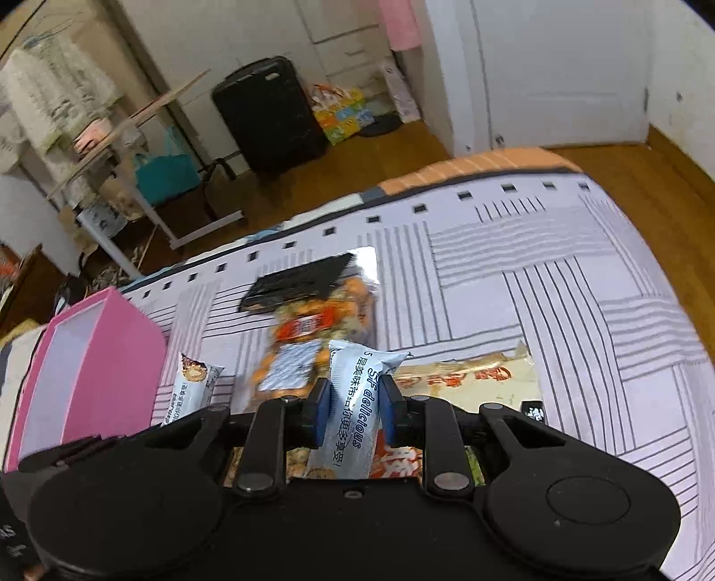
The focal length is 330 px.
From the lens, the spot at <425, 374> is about 22.0 cm away.
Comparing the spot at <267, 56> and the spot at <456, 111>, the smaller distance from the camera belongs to the spot at <456, 111>.
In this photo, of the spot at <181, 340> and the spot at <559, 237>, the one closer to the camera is the spot at <559, 237>.
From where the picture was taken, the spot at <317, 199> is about 125.2 cm away.
